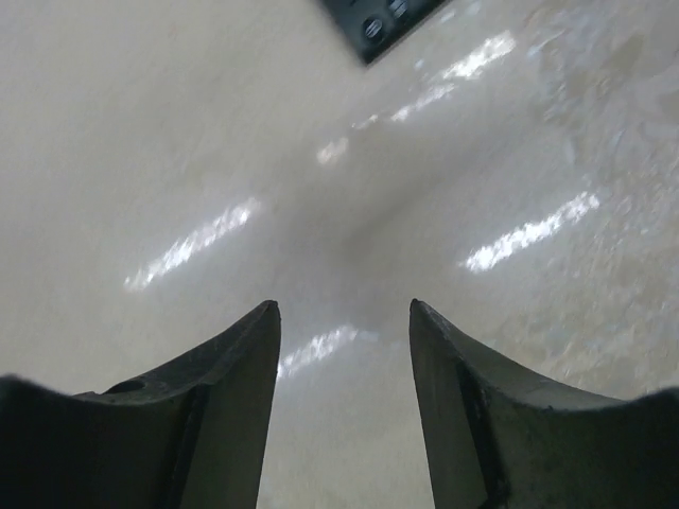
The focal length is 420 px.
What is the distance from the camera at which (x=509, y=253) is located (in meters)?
0.188

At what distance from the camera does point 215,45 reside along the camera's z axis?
0.569 ft

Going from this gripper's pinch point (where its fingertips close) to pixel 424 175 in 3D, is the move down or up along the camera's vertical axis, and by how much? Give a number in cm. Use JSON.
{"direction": "up", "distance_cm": 5.5}

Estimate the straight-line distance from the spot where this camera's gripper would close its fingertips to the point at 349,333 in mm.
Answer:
56

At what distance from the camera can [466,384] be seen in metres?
0.081

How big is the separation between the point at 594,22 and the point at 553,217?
7.8 centimetres

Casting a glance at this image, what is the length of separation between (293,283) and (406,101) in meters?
0.096

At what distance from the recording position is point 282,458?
224 mm

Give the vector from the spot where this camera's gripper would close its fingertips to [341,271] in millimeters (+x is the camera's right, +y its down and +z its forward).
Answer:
(-2, -13, 46)

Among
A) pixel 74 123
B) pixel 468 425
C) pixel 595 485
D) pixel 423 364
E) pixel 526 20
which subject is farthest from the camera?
pixel 74 123

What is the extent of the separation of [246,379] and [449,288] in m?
0.118

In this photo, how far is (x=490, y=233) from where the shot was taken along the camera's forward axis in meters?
0.186

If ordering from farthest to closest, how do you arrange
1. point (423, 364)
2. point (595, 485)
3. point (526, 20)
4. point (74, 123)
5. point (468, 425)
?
point (74, 123) → point (526, 20) → point (423, 364) → point (468, 425) → point (595, 485)

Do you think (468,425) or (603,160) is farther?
(603,160)

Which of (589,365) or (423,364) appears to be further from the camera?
(589,365)

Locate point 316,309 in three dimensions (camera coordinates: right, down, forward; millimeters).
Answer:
(-15, 23, 200)

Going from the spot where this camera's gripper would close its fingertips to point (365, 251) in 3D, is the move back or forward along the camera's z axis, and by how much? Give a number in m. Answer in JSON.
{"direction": "forward", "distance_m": 0.042}

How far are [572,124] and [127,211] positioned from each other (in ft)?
0.659

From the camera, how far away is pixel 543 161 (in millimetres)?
177

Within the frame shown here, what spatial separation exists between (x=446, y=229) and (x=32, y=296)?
0.680ft

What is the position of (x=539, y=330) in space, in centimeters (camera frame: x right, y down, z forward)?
(9.0, 3.3, 19.6)

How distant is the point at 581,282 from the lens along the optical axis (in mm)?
189

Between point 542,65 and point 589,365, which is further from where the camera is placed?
point 589,365

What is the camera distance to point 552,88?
169 mm

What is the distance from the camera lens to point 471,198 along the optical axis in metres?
0.183

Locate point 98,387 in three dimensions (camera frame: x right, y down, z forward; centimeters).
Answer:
(-13.3, 6.7, 22.0)

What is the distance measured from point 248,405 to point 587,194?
16.2 cm
